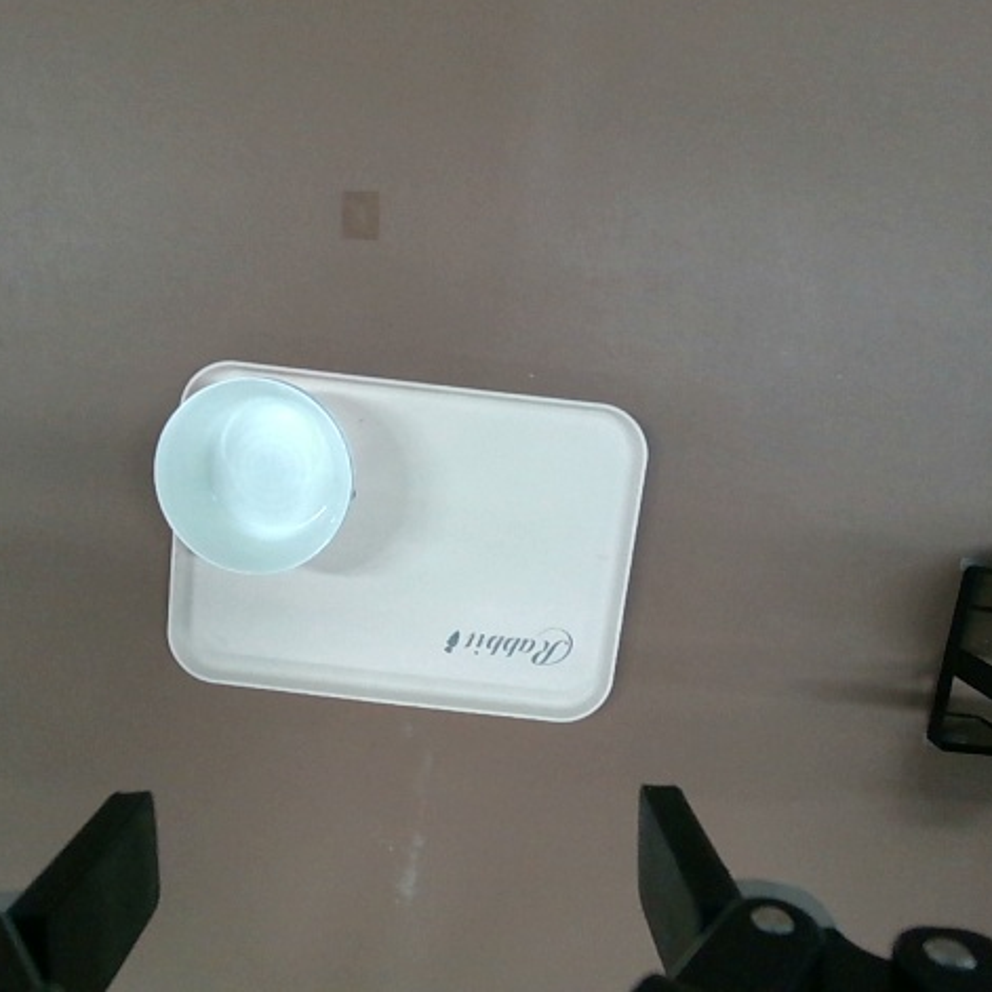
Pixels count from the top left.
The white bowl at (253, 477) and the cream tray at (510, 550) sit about 17.5 cm from each other.
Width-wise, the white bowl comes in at 11.6 cm.
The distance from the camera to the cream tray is 54.9 cm.
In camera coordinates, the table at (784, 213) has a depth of 51.2 cm.
